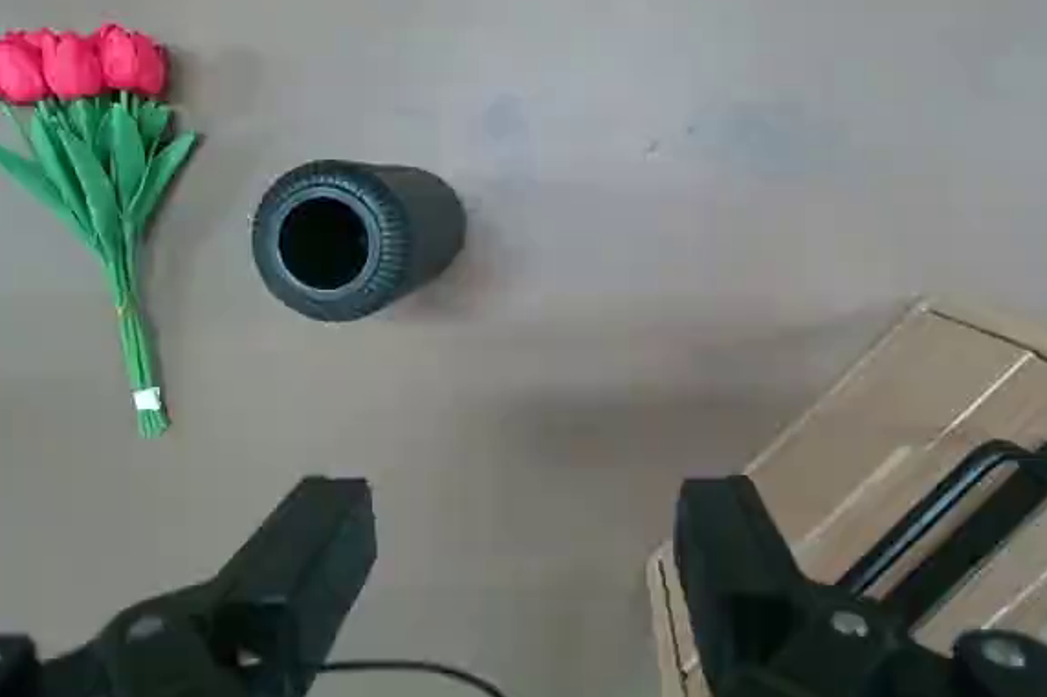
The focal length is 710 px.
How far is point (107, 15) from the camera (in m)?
0.58
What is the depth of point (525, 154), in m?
0.59
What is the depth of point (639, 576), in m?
0.63
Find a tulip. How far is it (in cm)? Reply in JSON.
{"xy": [70, 59], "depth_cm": 49.6}
